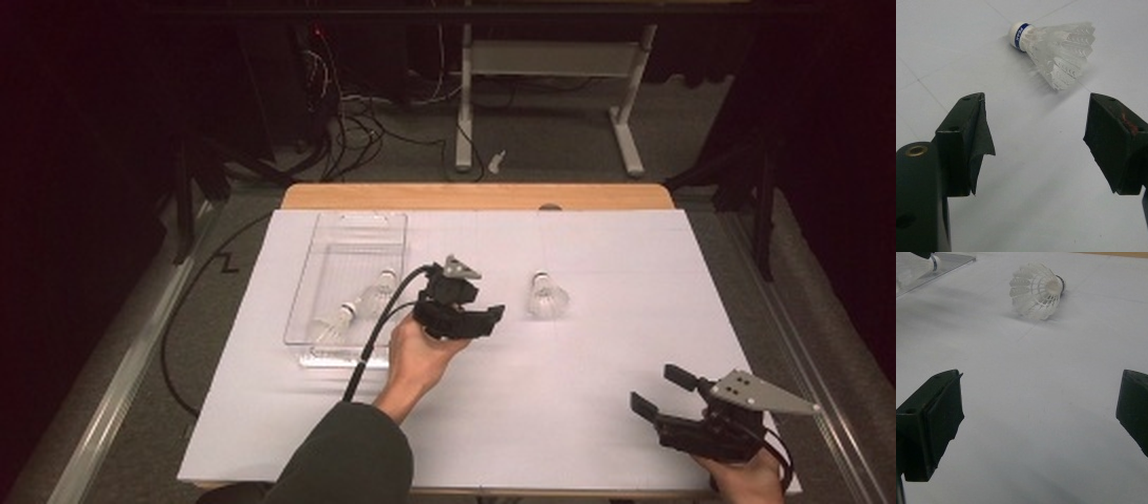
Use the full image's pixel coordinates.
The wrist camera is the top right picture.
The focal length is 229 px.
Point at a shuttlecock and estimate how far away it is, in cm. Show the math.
Pixel: (1055, 46)
Opposite edges: (1051, 26), (1051, 86)
Span in pixels = 86 - 26 = 60 px
Real span: about 5.0 cm
Distance from the camera = focal length * real span / span in pixels = 229 * 5.0 / 60 = 19.1 cm
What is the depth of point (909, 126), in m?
0.178
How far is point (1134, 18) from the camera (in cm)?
29.6
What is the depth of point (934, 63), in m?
0.211
